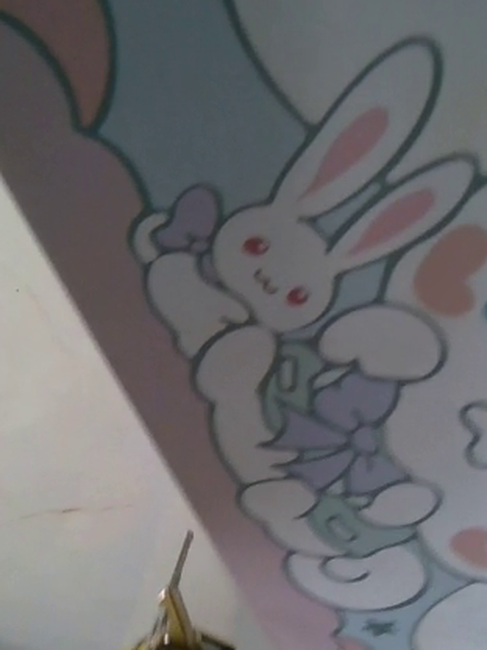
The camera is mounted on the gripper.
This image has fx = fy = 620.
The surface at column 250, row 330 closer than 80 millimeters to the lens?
no
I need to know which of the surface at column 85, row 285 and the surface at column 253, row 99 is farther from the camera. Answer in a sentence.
That would be the surface at column 85, row 285.
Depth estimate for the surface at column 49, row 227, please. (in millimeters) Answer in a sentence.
The surface at column 49, row 227 sits about 144 millimeters away.
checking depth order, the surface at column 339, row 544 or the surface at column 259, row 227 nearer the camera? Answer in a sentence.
It looks like the surface at column 259, row 227 is nearer.
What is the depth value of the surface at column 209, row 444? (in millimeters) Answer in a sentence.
The depth is 190 millimeters.
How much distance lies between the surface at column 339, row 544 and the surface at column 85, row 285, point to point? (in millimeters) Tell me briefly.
Estimated: 127 millimeters.
